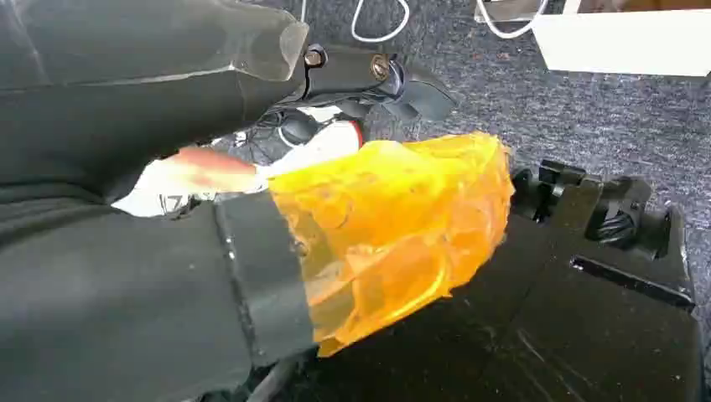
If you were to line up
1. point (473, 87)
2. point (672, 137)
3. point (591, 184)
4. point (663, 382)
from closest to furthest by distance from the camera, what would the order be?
point (663, 382)
point (591, 184)
point (672, 137)
point (473, 87)

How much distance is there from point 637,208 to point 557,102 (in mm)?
493

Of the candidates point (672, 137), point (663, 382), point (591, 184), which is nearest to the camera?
point (663, 382)

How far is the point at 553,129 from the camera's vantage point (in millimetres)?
612

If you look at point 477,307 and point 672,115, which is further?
point 672,115

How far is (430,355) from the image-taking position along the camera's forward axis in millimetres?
111

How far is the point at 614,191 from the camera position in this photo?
19.4 cm

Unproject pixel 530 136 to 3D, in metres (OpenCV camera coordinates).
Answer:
(0.300, -0.119, 0.635)

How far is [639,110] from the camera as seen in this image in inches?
21.37

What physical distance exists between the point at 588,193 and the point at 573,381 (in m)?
0.11

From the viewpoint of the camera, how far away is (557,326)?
0.388 feet

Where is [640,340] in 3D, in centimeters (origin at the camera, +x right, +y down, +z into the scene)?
(8.9, 4.4, 11.3)

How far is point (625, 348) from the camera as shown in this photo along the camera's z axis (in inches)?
4.35

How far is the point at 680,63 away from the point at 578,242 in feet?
1.69

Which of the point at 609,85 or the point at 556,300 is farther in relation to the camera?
the point at 609,85

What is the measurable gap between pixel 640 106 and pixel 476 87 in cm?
26.6

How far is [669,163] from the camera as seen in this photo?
519 mm

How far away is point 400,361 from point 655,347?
0.262ft

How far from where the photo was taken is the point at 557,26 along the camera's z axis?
1.586 feet

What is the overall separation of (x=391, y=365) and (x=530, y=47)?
0.69 m

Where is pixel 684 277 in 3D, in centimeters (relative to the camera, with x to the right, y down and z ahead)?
(12.5, 2.9, 13.8)

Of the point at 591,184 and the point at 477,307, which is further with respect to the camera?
the point at 591,184

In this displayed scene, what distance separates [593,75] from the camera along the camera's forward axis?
1.903 ft
